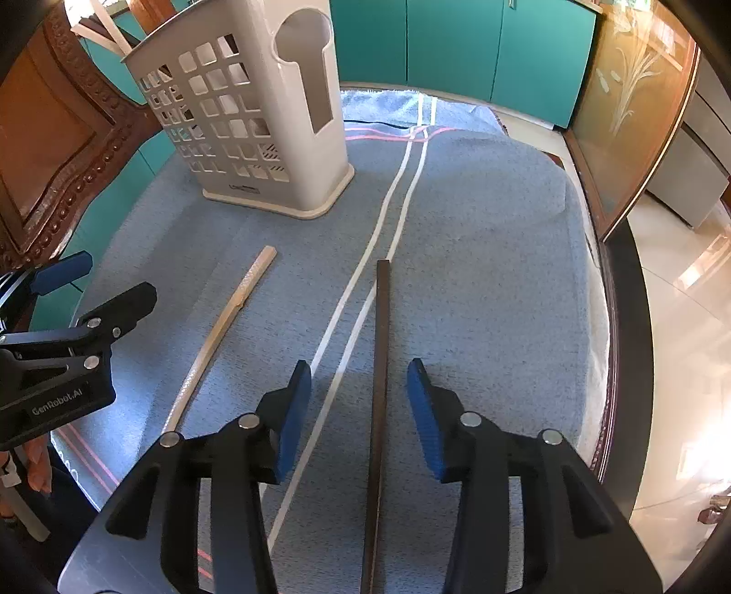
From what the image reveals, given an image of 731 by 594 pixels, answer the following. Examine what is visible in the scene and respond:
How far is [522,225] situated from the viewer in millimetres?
150

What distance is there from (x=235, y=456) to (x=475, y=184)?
0.630 feet

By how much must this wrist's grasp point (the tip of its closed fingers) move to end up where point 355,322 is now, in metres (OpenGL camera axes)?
(-0.004, 0.023, -0.017)

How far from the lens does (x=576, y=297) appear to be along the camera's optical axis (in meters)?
0.129

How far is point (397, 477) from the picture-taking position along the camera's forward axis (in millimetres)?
106

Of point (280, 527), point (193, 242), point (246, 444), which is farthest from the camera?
point (193, 242)

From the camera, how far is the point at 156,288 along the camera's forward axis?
0.173 metres

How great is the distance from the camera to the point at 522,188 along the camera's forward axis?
0.155 meters

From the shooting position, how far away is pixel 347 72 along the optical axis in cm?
115.0

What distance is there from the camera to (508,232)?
151mm

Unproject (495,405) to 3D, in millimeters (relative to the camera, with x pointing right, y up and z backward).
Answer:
(62, -51, -114)

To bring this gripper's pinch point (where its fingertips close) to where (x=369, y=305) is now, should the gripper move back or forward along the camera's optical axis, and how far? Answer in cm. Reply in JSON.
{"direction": "forward", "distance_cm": 2.0}

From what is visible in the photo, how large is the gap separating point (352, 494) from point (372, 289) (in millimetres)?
106

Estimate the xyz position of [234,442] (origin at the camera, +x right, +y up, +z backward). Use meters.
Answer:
(-0.036, -0.041, -0.065)

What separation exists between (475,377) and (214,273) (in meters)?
0.170

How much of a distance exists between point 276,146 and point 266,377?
0.125 meters

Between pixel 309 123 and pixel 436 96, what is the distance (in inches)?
56.32

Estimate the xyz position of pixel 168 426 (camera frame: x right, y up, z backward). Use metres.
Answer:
(-0.111, -0.075, -0.122)

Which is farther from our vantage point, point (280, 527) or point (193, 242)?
point (193, 242)

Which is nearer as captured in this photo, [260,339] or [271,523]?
[271,523]

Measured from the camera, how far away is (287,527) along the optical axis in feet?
0.317

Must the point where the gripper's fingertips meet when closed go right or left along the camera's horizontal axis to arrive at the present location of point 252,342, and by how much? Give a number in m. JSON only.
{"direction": "left", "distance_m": 0.061}

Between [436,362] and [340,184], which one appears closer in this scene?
[436,362]

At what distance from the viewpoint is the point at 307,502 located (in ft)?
0.339

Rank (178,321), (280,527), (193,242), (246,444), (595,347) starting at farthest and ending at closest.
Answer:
(193,242) → (178,321) → (595,347) → (280,527) → (246,444)

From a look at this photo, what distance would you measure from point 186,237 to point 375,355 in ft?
0.583

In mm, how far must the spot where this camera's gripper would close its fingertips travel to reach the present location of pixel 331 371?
17
